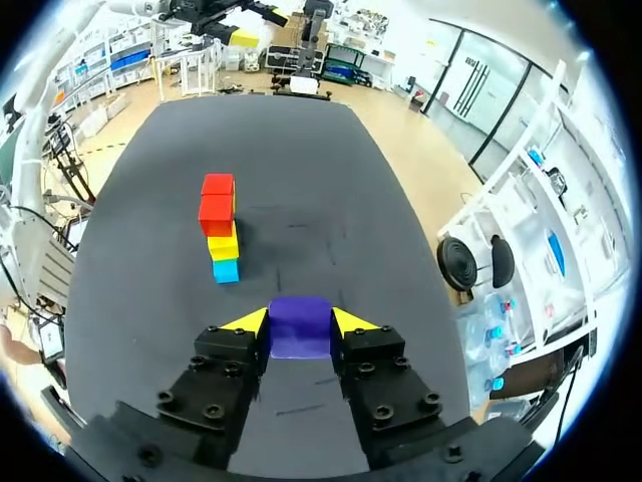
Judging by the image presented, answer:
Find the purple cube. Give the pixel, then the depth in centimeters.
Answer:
(299, 325), 10.4 centimeters

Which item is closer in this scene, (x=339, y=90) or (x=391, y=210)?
(x=391, y=210)

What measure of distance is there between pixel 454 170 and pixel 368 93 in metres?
2.05

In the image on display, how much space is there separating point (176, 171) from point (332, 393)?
1.502 ft

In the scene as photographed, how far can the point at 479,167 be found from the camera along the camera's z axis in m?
2.39

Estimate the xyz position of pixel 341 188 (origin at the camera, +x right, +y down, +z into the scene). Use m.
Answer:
(0.070, -0.087, 0.405)

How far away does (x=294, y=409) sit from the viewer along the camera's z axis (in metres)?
0.19

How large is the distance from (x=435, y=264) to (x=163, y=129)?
72.2 cm

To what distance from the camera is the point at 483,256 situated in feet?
3.29

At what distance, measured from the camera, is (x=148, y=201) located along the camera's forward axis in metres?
0.30

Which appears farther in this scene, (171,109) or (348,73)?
(348,73)

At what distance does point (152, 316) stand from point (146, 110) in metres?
2.98

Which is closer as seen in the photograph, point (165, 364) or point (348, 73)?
point (165, 364)

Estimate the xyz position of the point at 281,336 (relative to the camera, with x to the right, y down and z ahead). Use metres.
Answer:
(-0.013, 0.056, 0.104)

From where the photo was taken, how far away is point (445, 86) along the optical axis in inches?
100.97

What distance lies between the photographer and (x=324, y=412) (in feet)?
0.64

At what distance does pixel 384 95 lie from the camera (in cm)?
327.1

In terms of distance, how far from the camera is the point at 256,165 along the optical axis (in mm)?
397
